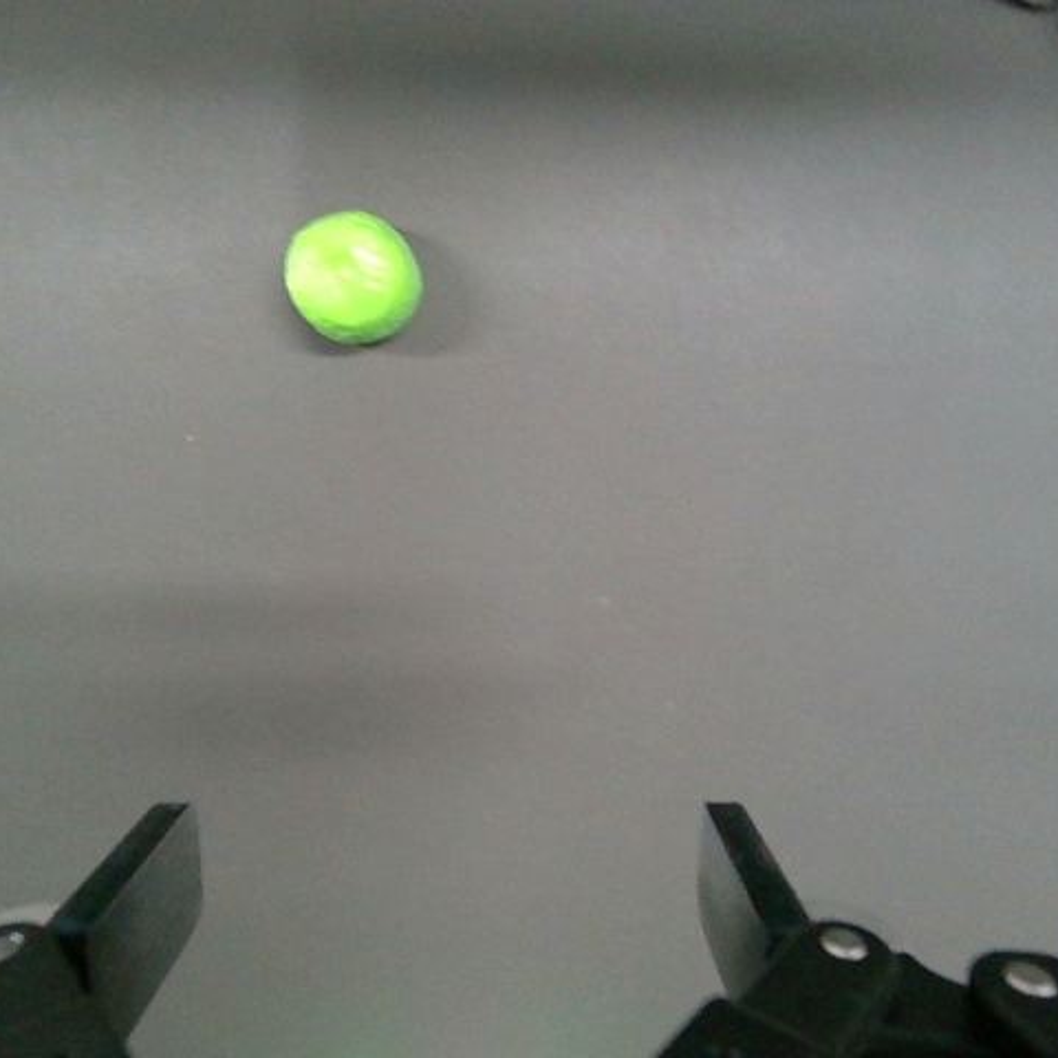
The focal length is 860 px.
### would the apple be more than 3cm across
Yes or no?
yes

